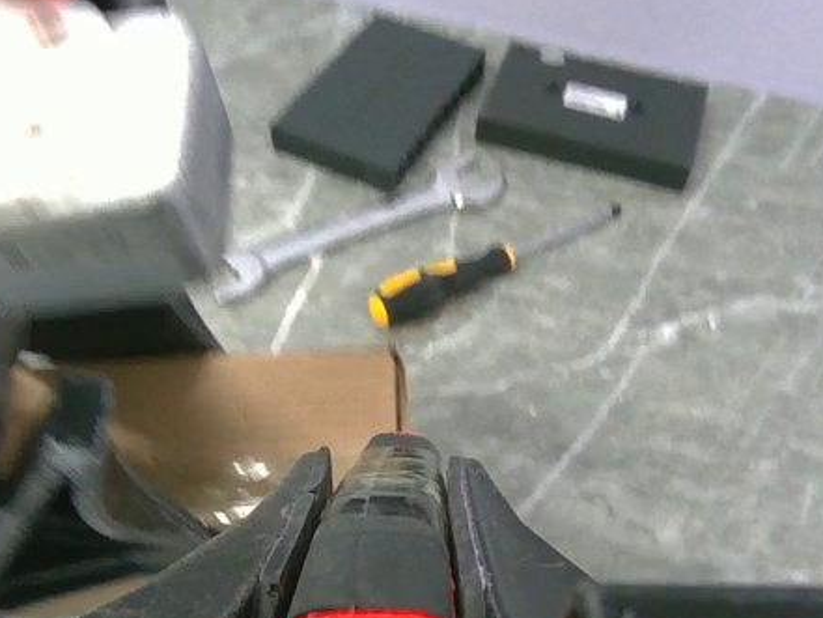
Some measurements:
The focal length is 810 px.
### Along the viewing direction, how far away is the wrench at (256, 264)? Tell me briefly.
Roughly 53 cm.

### Estimate the physical length of the black box at (601, 116) from the picture. Tell me briefly.
About 16 cm, I think.

### Find which of the black box at (601, 116) and the screwdriver at (415, 294) lies farther from the camera. Tell me briefly.
The black box is more distant.

### How long would a straight line from the wrench at (256, 264) to the screwdriver at (415, 294) be? Tell me briefly.
Estimated: 11 cm.

